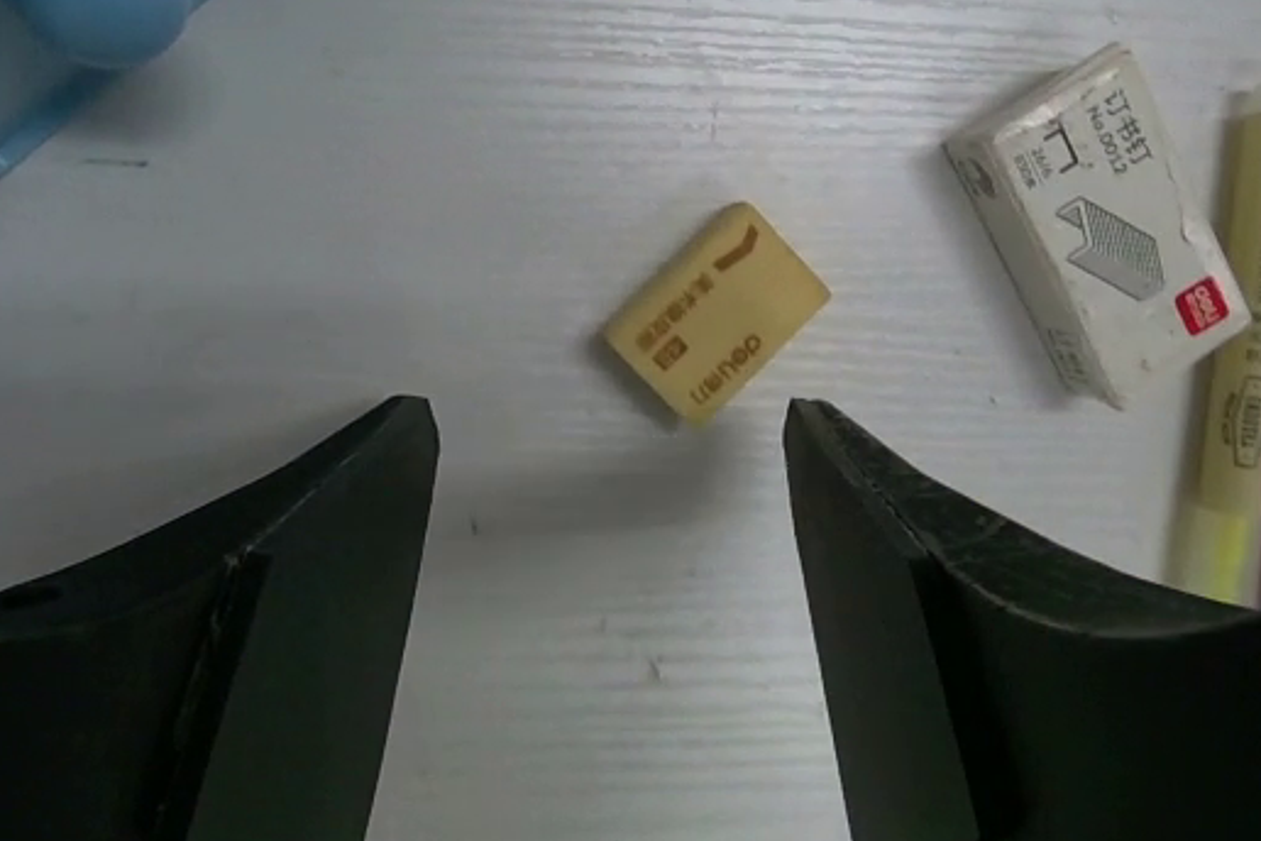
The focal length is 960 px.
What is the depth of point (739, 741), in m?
0.174
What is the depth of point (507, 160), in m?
0.159
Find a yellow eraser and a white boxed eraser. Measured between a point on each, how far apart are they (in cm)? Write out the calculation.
Yellow eraser: at (739, 294), depth ≈ 15.5 cm
White boxed eraser: at (1108, 245), depth ≈ 16.1 cm
Difference in the image plane ≈ 6.4 cm
Depth difference = 16.1 − 15.5 = 0.6 cm
Total distance = √(difference in the image plane² + depth difference²) = √(6.4² + 0.6²) = 6.4 cm
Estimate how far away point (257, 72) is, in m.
0.152
